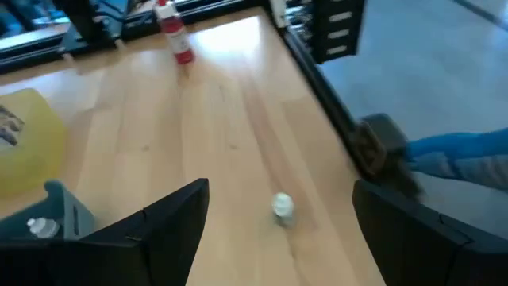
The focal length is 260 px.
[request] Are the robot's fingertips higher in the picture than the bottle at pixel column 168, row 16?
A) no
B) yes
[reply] A)
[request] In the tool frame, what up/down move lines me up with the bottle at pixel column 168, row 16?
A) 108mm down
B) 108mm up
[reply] B)
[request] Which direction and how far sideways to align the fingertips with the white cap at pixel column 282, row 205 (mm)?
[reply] 13mm to the right
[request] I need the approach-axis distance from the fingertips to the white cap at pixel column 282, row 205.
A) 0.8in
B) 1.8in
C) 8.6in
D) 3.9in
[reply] D)
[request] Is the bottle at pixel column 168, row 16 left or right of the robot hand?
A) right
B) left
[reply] B)
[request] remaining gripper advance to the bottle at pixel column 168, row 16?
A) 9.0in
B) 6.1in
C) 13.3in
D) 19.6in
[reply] C)
